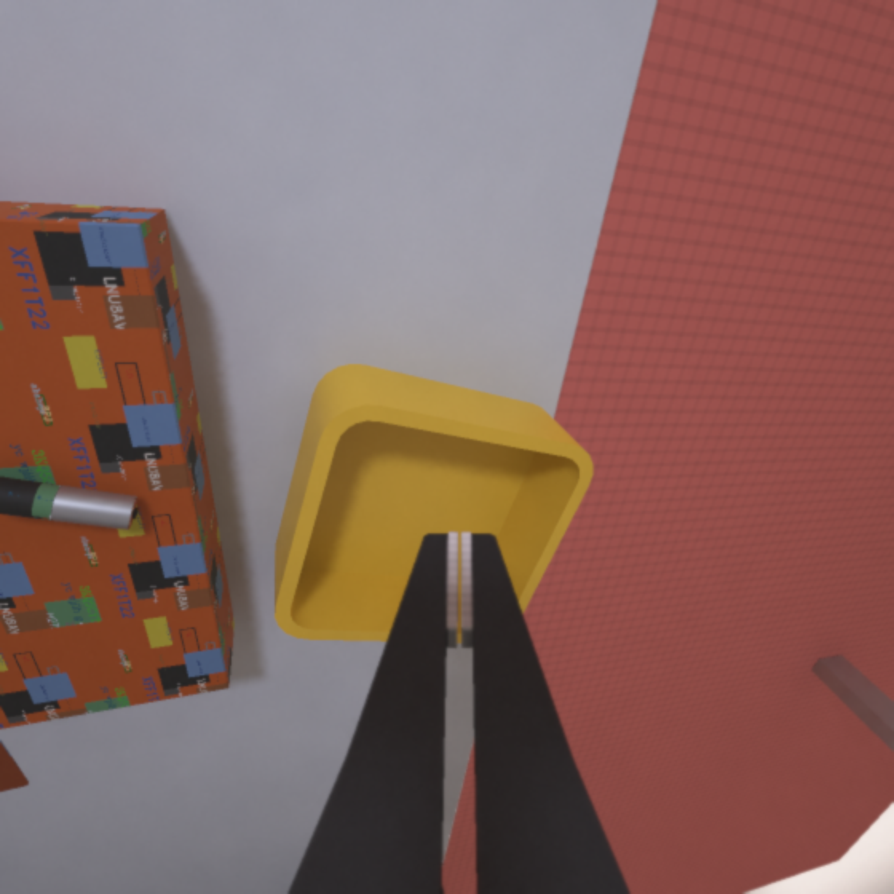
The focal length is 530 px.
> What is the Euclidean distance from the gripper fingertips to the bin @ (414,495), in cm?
approx 19.4 centimeters
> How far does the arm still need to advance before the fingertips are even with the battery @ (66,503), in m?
0.055 meters more.
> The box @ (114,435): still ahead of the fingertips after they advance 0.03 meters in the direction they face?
yes
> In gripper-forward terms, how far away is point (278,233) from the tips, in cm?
15.6 centimeters along the approach axis.
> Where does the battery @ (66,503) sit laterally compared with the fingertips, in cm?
Looks like 15.4 centimeters left.
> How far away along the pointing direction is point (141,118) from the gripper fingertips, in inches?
6.0 inches in the pointing direction.
